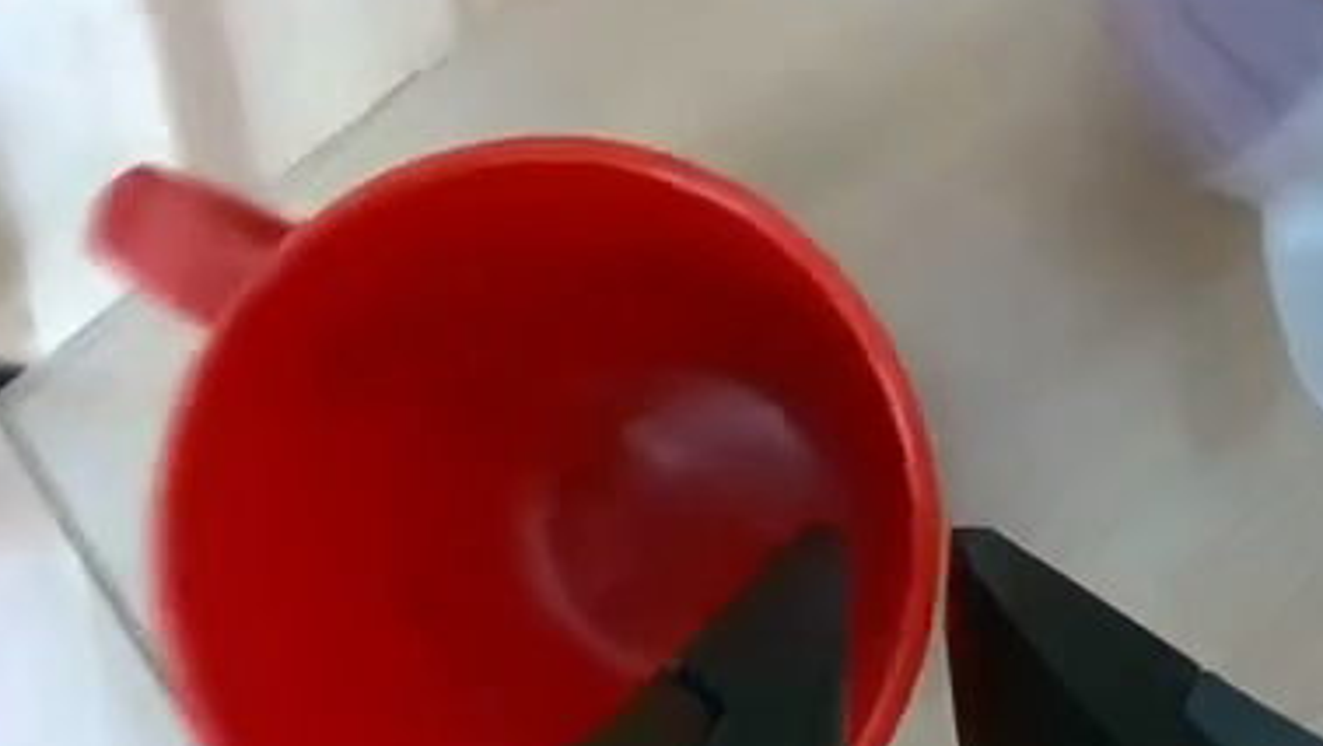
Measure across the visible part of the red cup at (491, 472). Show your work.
True size ~ 8.3 cm
Edge pixels: (169, 472), (932, 472)
Apparent size = 932 - 169 = 763 px
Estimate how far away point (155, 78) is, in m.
0.279
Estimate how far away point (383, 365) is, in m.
0.147
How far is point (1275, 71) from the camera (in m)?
0.126
